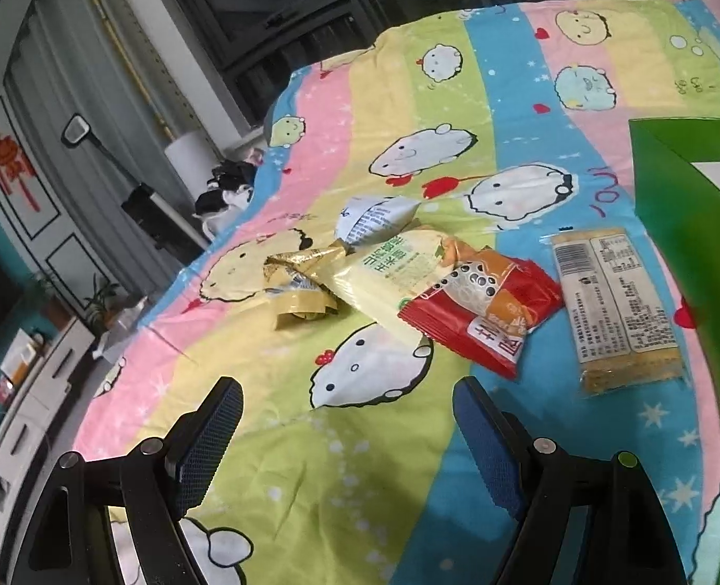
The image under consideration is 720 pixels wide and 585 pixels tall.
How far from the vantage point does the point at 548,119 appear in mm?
346

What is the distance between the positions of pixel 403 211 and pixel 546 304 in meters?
0.11

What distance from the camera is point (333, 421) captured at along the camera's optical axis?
0.16m

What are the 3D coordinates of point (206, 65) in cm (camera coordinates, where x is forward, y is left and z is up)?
(98.4, 63.0, 95.3)

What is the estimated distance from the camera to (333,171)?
495mm

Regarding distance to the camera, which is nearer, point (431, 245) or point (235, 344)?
point (431, 245)

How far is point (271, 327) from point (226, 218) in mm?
487

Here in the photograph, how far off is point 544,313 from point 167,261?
6.296 feet

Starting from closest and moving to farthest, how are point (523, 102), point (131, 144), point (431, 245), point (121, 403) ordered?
point (431, 245)
point (121, 403)
point (523, 102)
point (131, 144)

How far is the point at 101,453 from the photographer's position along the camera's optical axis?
20.0 cm

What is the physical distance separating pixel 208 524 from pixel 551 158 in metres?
0.41

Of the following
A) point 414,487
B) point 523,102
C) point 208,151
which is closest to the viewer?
point 414,487

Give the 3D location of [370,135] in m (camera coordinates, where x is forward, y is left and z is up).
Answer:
(0.501, -0.020, 0.266)

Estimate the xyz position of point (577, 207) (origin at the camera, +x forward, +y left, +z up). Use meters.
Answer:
(0.199, -0.166, 0.065)

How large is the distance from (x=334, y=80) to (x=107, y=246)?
6.521 feet

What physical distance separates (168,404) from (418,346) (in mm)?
209

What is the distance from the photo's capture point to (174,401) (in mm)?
223

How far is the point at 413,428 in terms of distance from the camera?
137mm

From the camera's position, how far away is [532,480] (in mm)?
61

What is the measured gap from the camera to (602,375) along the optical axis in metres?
0.10

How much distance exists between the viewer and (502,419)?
0.273ft

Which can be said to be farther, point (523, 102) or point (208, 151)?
point (208, 151)

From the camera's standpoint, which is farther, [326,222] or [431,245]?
[326,222]
